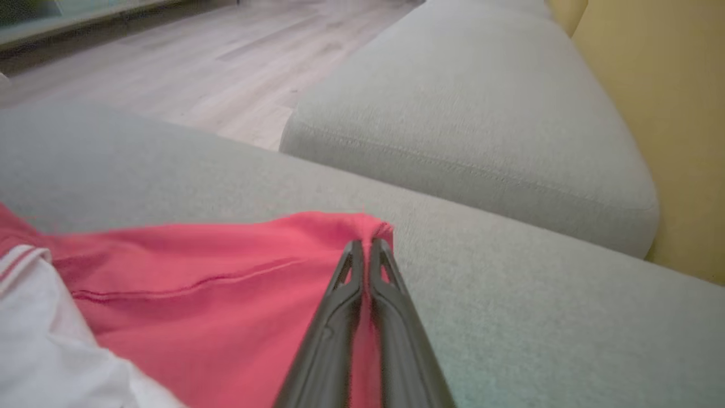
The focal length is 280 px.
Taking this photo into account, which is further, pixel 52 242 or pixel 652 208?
pixel 652 208

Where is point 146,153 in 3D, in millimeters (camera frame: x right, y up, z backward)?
(-209, 71, -265)

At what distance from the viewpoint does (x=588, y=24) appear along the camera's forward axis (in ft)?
2.845

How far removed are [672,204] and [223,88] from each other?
4.850ft

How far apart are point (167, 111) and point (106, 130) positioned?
0.968 metres

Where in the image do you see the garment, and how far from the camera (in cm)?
(226,295), 14.7 cm

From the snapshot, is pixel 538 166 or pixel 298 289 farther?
pixel 538 166

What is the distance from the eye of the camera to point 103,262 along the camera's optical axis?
0.159 meters

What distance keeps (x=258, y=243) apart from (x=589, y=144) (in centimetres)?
44.7

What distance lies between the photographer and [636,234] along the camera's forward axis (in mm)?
342

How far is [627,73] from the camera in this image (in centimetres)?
56.5

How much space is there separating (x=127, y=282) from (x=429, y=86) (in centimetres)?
45.4

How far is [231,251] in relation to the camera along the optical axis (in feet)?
0.558

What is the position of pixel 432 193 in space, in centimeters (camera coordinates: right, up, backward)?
(9.2, 4.4, -37.3)

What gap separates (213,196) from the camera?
22.6 centimetres

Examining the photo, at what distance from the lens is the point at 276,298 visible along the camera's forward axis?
0.145 metres

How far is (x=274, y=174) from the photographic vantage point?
26.5cm

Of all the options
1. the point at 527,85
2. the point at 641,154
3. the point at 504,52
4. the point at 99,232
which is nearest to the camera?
the point at 99,232
